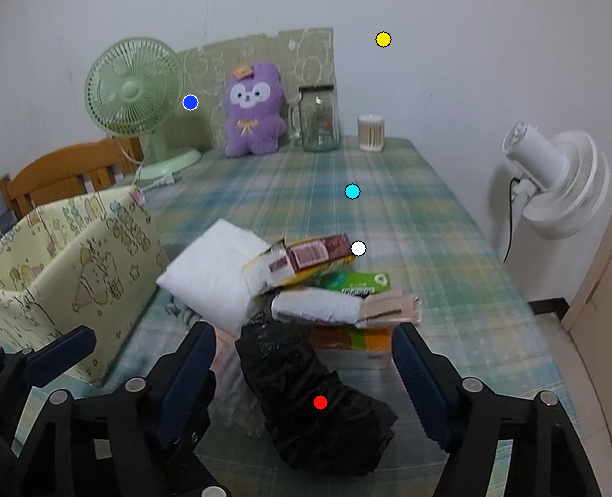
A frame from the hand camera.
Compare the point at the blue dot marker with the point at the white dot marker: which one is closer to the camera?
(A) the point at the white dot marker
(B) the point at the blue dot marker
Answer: (A) the point at the white dot marker
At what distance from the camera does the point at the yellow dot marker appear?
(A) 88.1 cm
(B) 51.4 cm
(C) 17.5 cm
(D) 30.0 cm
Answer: (B) 51.4 cm
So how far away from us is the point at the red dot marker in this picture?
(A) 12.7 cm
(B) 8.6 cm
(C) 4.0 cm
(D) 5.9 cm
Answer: (A) 12.7 cm
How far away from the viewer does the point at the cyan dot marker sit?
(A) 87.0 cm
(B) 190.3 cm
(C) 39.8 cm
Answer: (C) 39.8 cm
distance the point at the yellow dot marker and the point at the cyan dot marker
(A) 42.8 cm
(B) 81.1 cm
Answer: (A) 42.8 cm
